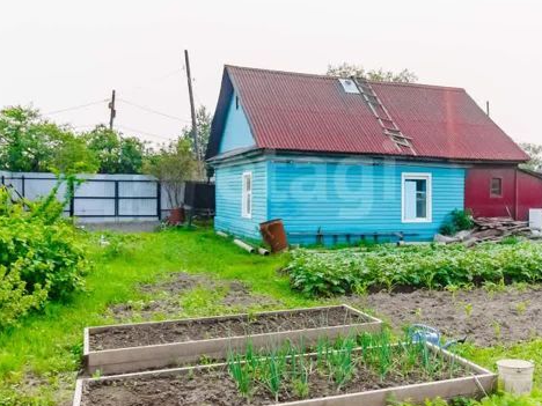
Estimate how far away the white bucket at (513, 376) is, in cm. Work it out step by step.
Endpoints: (496, 368), (535, 368)
Real size ≈ 28.6 cm
Apparent size = 535 − 496 = 39 px
Focal length ≈ 500 px
Distance from the camera = focal length × real size ÷ apparent size = 500 × 28.6 ÷ 39 = 366.7 cm
